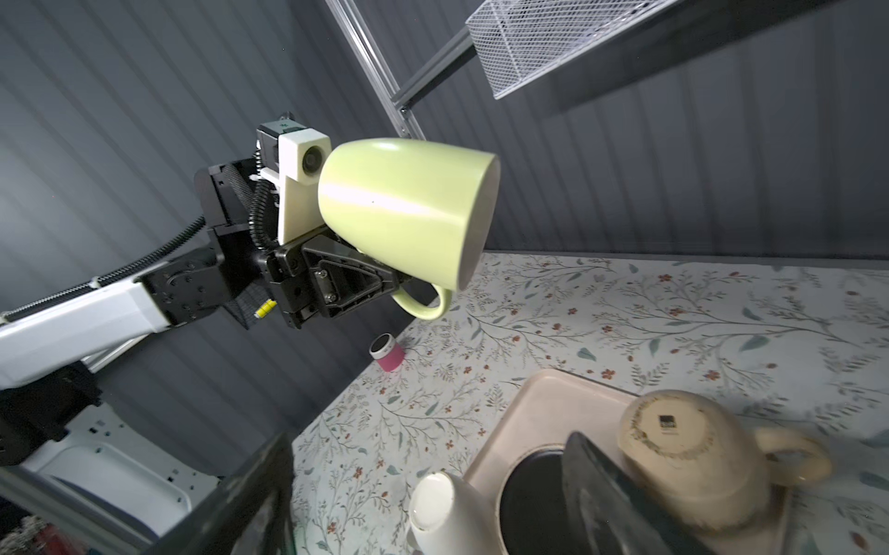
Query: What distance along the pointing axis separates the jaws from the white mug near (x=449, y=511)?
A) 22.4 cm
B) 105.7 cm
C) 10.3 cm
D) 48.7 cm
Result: C) 10.3 cm
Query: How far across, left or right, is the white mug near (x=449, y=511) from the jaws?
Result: right 1.6 cm
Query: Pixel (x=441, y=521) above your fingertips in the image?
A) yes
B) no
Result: B) no
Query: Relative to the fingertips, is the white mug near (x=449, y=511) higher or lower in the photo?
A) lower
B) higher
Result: A) lower
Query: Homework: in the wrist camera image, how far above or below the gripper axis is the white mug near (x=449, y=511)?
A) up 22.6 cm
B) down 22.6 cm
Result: B) down 22.6 cm
